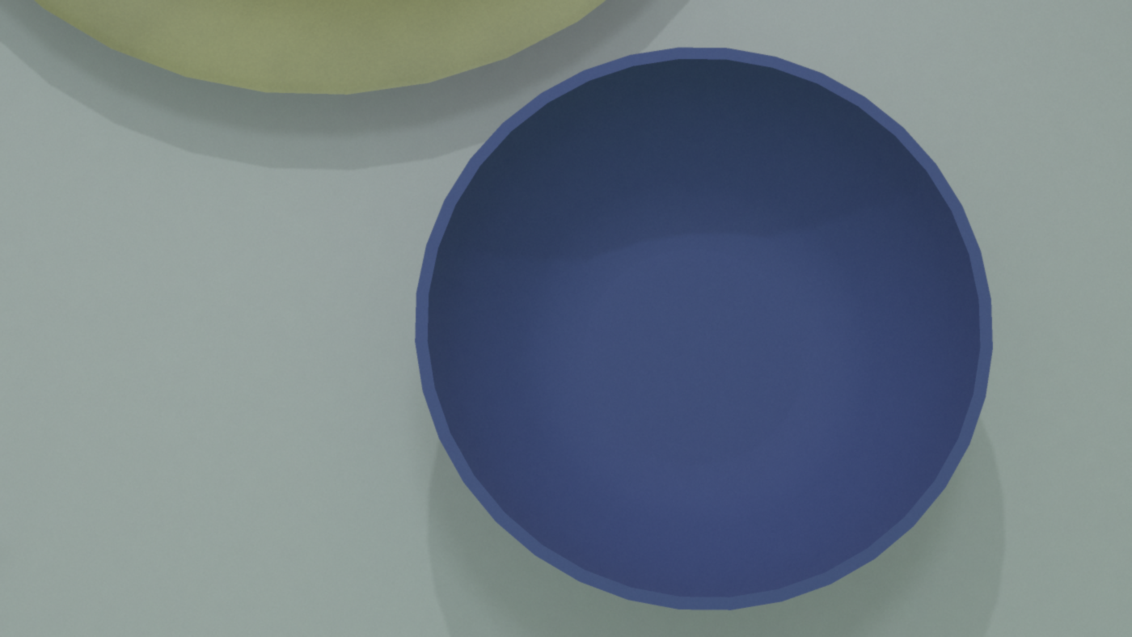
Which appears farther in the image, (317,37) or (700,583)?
(317,37)

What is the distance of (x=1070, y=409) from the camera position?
22.85 inches

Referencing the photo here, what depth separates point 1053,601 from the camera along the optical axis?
0.57 metres

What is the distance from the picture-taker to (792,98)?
22.08 inches

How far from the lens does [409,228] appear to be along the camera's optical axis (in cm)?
59.0

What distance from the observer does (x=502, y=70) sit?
600mm

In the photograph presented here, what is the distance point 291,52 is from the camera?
584 mm

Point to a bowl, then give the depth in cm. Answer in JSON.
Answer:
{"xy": [703, 328], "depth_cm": 58.0}

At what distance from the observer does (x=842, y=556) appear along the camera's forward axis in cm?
53.1

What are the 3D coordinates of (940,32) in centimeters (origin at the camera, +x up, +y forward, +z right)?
(7.6, 60.3, 10.0)

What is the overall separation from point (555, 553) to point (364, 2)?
16.0 cm

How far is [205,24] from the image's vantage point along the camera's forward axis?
1.926ft

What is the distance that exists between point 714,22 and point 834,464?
0.12 meters

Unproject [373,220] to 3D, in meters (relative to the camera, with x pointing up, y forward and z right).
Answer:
(0.026, 0.591, -0.050)

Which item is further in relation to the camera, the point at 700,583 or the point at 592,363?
the point at 592,363

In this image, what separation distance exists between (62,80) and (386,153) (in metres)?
0.09

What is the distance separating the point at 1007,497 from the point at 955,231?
0.07 metres
